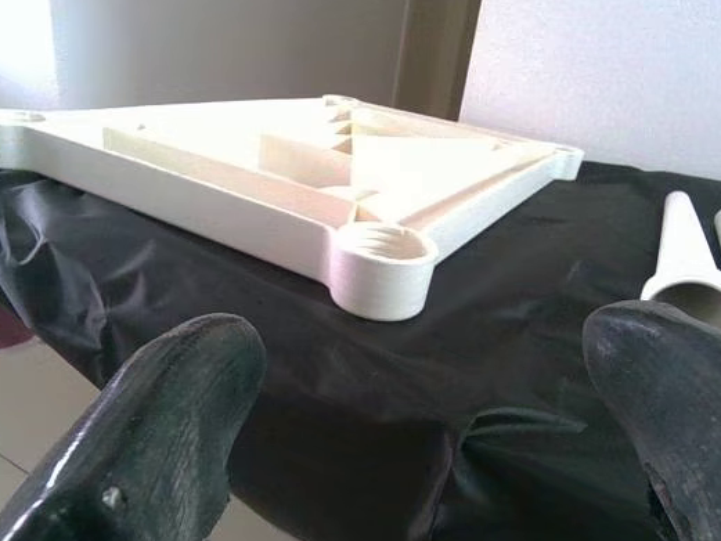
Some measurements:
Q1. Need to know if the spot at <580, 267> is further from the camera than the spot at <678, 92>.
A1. No

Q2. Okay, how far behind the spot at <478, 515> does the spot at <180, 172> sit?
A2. About 152 millimeters

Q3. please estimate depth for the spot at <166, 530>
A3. About 66 millimeters

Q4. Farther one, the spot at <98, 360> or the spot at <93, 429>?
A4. The spot at <98, 360>

